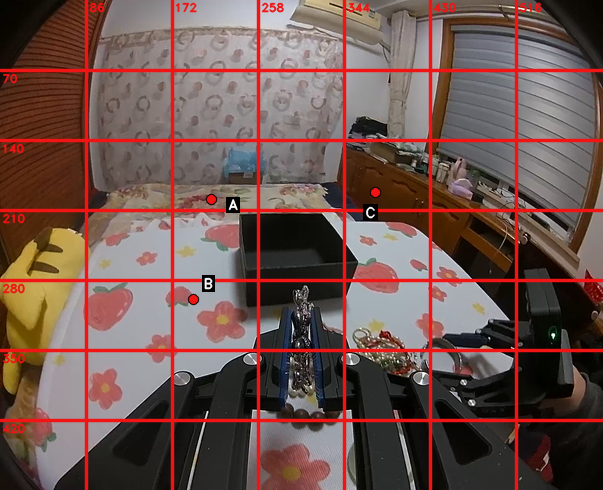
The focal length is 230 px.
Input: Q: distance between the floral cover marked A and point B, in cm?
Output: 105.3
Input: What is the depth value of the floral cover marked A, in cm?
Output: 117.4
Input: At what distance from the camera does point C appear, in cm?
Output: 184.2
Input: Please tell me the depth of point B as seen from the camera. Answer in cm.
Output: 25.3
